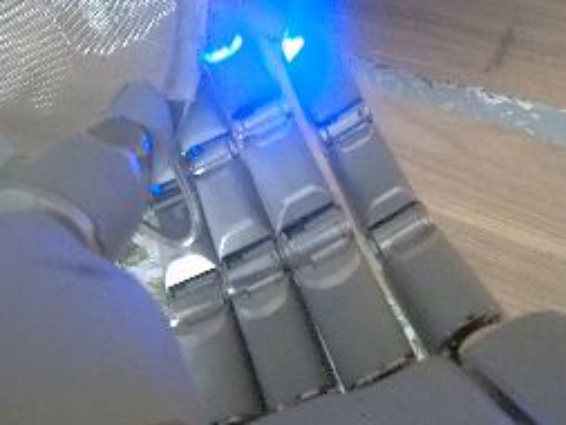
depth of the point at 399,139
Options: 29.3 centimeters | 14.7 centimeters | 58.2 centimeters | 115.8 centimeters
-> 29.3 centimeters
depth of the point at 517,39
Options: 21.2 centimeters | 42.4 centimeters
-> 21.2 centimeters
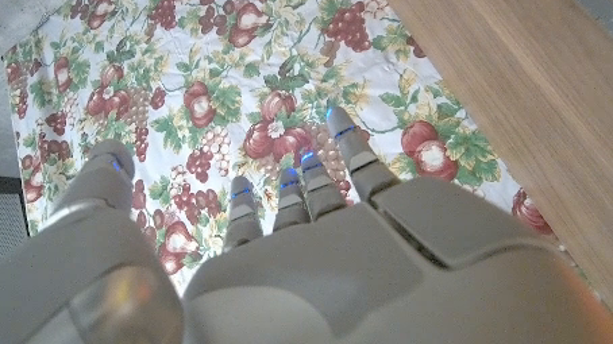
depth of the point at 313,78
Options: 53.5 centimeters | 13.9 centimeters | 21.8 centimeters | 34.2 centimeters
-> 53.5 centimeters
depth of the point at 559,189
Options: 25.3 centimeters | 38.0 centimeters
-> 38.0 centimeters
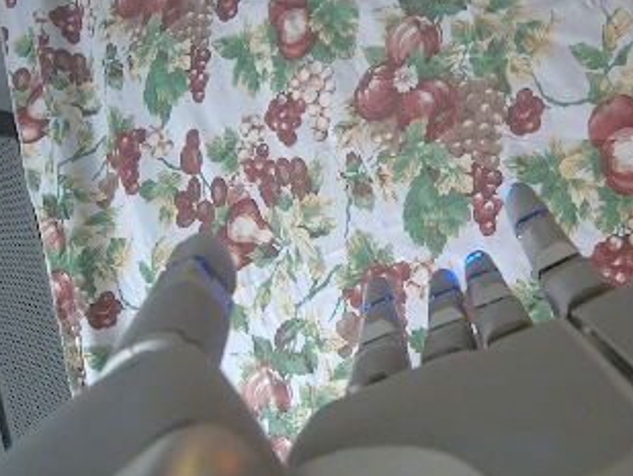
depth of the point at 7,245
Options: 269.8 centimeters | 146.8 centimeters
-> 146.8 centimeters
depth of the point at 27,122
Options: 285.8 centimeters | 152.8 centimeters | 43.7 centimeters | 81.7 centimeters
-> 81.7 centimeters
